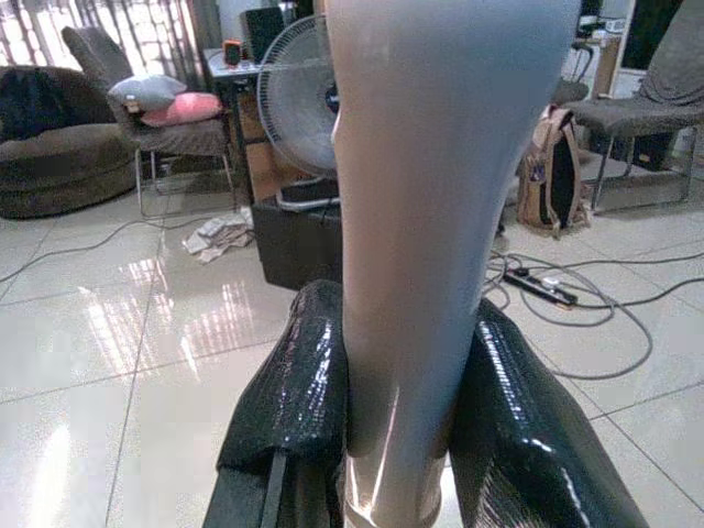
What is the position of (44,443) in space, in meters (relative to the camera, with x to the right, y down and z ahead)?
(-0.693, 0.391, 0.988)

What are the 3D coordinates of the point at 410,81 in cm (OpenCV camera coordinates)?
(0.8, -2.6, 6.4)

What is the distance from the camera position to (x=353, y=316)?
63mm

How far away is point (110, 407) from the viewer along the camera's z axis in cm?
107.1

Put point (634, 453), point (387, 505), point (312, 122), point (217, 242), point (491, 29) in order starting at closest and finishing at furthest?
point (491, 29)
point (387, 505)
point (634, 453)
point (312, 122)
point (217, 242)

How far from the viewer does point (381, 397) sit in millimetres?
67

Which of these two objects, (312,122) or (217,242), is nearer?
(312,122)

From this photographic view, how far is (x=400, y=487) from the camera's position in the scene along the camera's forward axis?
8.1 centimetres

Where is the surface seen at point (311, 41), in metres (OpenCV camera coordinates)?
(-0.120, -0.584, 1.160)

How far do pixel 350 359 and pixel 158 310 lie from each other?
147.4 centimetres

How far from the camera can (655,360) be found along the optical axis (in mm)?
1109

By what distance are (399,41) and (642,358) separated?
4.254ft

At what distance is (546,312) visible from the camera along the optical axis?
1.282 meters

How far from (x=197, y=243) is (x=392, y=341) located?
177.0 centimetres

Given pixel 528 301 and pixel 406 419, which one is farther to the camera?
pixel 528 301

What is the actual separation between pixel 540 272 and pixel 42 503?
141.0 cm

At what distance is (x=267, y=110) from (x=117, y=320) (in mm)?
783

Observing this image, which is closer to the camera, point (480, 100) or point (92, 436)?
point (480, 100)

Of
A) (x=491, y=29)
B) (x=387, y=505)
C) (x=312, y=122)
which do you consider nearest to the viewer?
(x=491, y=29)

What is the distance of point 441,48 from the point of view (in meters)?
0.061

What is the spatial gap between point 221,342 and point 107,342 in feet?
1.110

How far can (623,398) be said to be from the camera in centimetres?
101.6

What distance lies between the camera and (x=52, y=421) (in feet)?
3.408
